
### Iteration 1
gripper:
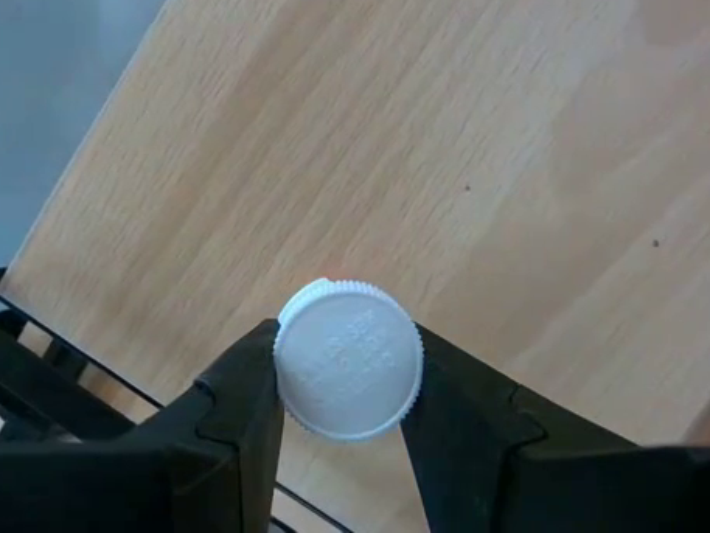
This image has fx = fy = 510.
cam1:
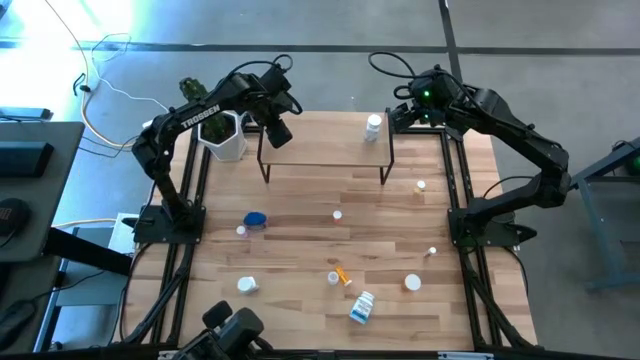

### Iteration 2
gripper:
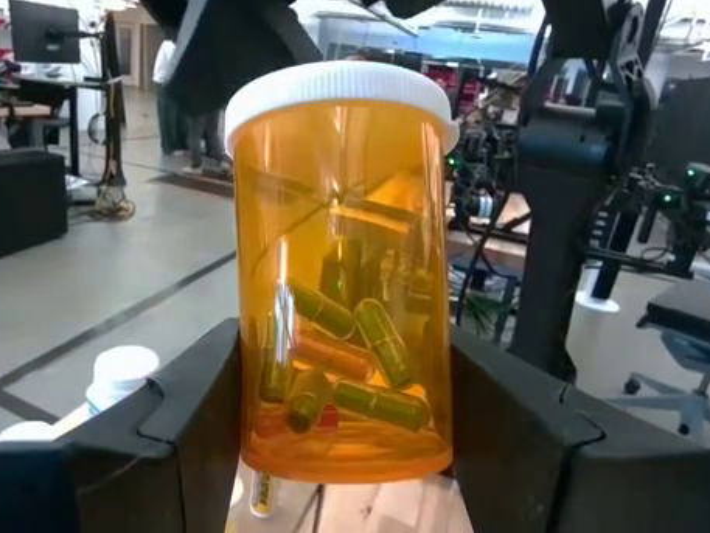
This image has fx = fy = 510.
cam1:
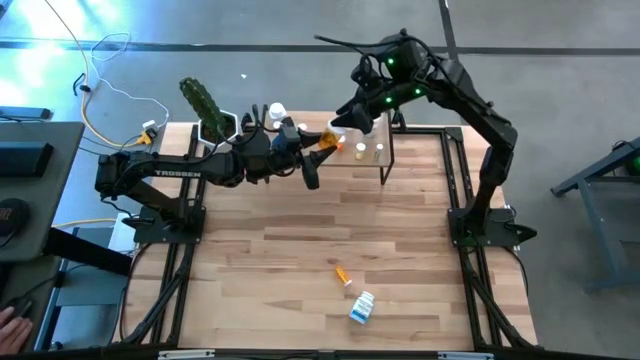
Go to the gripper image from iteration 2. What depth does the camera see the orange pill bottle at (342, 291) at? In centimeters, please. 8.8
